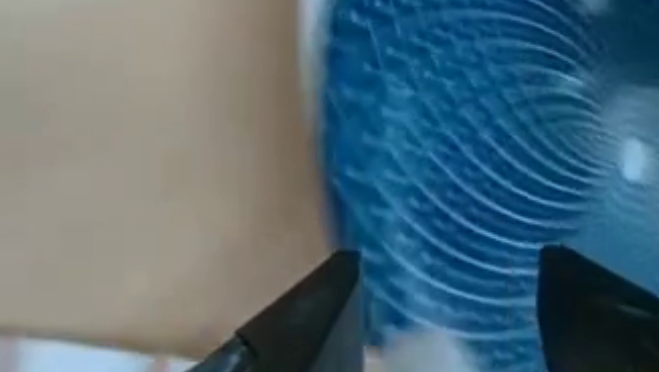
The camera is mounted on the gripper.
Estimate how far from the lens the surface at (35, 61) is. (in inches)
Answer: 4.9 in
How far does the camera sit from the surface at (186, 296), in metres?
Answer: 0.156 m
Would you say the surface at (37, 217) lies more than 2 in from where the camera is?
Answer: Yes
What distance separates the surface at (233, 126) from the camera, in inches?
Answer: 5.9 in
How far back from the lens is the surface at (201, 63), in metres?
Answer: 0.143 m
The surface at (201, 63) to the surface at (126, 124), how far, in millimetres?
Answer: 20 mm
